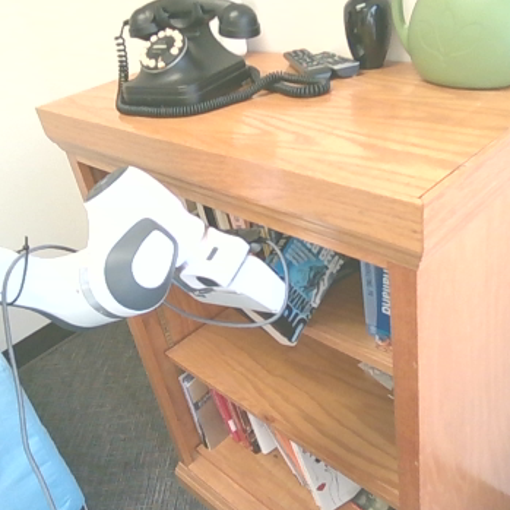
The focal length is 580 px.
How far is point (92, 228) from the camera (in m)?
0.660
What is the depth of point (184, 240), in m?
0.710
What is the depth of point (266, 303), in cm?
71.9
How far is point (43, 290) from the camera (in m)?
0.680
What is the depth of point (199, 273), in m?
0.715
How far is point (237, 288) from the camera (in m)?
0.708
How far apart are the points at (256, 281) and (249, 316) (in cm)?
14.4
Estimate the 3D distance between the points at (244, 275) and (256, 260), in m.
0.024
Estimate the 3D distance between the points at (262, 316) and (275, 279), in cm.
10.1
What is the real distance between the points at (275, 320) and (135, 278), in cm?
25.7
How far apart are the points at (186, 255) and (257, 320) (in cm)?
18.3
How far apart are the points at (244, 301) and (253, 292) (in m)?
0.059
